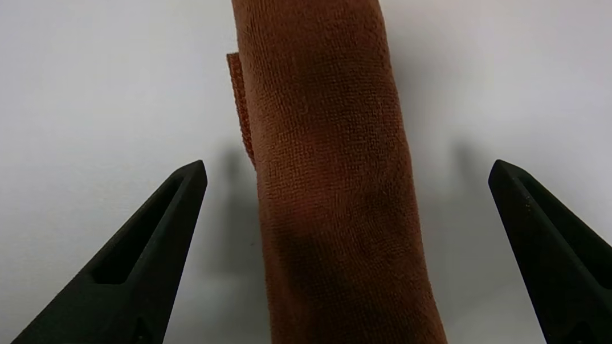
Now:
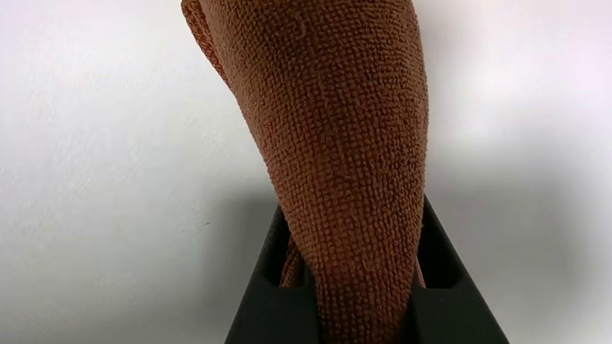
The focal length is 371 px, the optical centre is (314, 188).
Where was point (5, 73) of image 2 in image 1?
[96, 108]
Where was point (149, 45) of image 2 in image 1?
[212, 83]
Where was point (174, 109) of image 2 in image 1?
[232, 136]
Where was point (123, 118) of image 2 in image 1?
[189, 144]
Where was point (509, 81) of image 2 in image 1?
[524, 107]
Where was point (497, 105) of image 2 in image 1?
[514, 128]
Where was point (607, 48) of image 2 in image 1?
out of view
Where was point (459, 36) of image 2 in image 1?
[476, 68]
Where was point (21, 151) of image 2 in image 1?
[107, 173]
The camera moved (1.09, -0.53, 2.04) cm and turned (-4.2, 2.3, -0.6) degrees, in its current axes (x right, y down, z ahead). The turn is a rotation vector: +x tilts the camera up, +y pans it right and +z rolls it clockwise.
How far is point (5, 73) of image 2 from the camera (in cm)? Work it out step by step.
Match in image 1: (96, 108)
Lens distortion: small
Without the rotation = (96, 108) rotated by (4.2, -2.3, 0.6) degrees = (72, 74)
Parallax in x = 72 - 5 = 67 px
Pixels from centre = 72 - 314 = -242 px
Depth = (focal length * move right - pixels from centre * move ahead) / parallax = (371 * 1.09 - (-242) * 2.04) / 67 = (404.39 - (-493.68)) / 67 = 898.07 / 67 = 13.4 cm
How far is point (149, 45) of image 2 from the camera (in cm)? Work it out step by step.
Match in image 1: (212, 83)
Lens distortion: small
Without the rotation = (212, 83) rotated by (4.2, -2.3, 0.6) degrees = (194, 50)
Parallax in x = 194 - 149 = 45 px
Pixels from centre = 194 - 314 = -120 px
Depth = (focal length * move right - pixels from centre * move ahead) / parallax = (371 * 1.09 - (-120) * 2.04) / 45 = (404.39 - (-244.8)) / 45 = 649.19 / 45 = 14.4 cm
